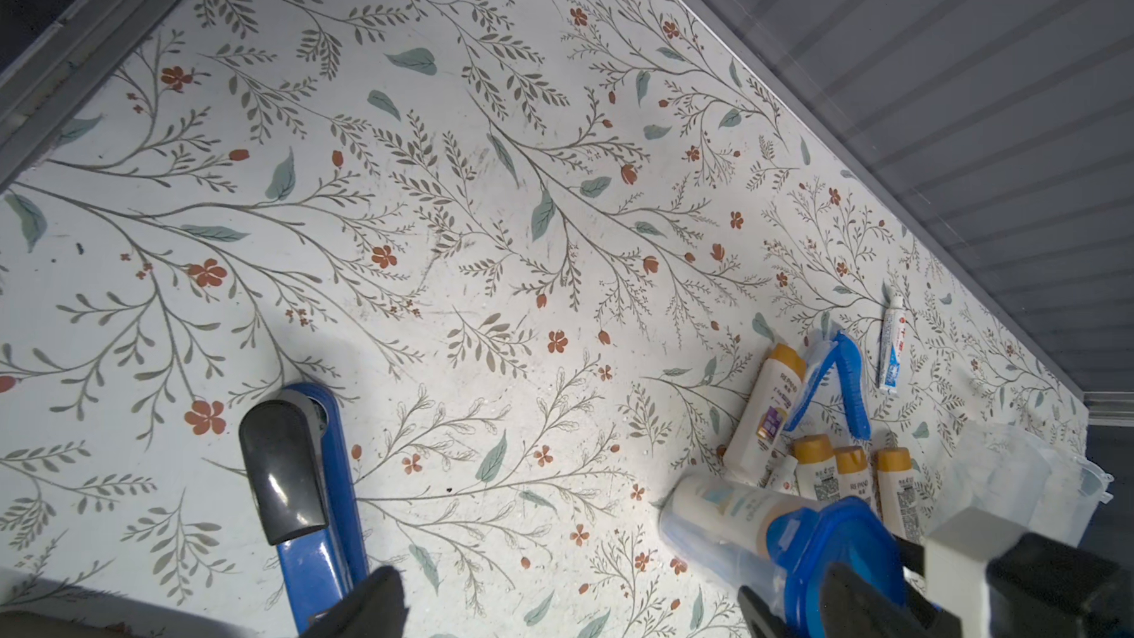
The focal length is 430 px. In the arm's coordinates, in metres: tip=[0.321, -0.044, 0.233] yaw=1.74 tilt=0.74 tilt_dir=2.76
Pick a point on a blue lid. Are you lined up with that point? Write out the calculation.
Blue lid: at (841, 535)
Where the gripper would land, going straight down: (470, 467)
Gap right in the picture ≈ 0.160 m
Gap up in the picture ≈ -0.023 m
Picture right, in the arm's axes = (cos(yaw), sin(yaw)) = (cos(1.74), sin(1.74)) = (-0.168, 0.986)
Picture up, in the arm's axes = (-sin(yaw), cos(yaw)) = (-0.986, -0.168)
Move = gap right * picture right + gap up * picture up = 0.160 * (-0.168, 0.986) + (-0.023) * (-0.986, -0.168) = (-0.004, 0.162) m
Goal = tip + move = (0.321, -0.044) + (-0.004, 0.162) = (0.317, 0.118) m
Distance to move = sqrt((-0.004)^2 + 0.162^2) = 0.162 m
Lined up (within 0.02 m)? 0.162 >= 0.02, so no
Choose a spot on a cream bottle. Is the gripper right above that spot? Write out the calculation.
Cream bottle: at (778, 384)
Where the gripper would land, going straight down: (470, 467)
Gap right in the picture ≈ 0.255 m
Gap up in the picture ≈ 0.056 m
Picture right, in the arm's axes = (cos(yaw), sin(yaw)) = (cos(1.74), sin(1.74)) = (-0.168, 0.986)
Picture up, in the arm's axes = (-sin(yaw), cos(yaw)) = (-0.986, -0.168)
Move = gap right * picture right + gap up * picture up = 0.255 * (-0.168, 0.986) + 0.056 * (-0.986, -0.168) = (-0.098, 0.242) m
Goal = tip + move = (0.321, -0.044) + (-0.098, 0.242) = (0.223, 0.198) m
Distance to move = sqrt((-0.098)^2 + 0.242^2) = 0.261 m
Lined up (within 0.02 m)? 0.261 >= 0.02, so no
